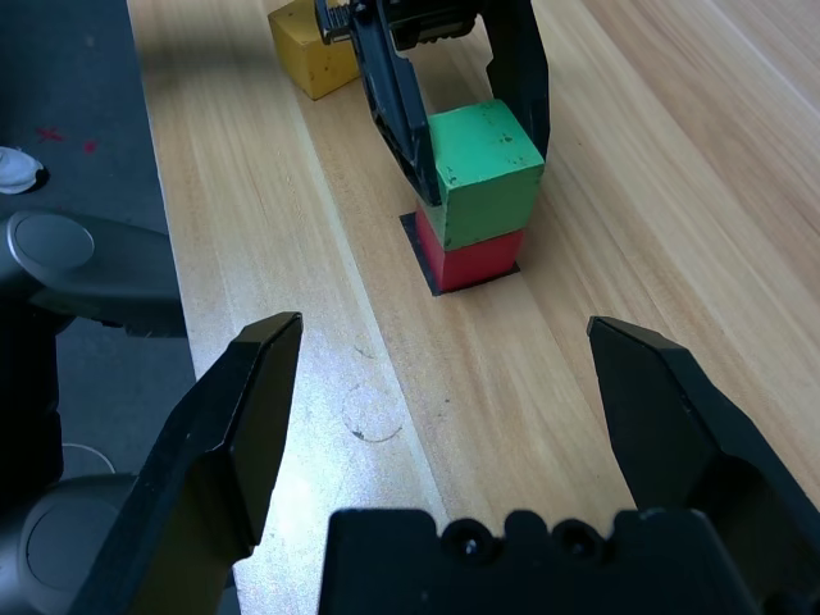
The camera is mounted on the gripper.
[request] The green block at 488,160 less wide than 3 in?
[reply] Yes
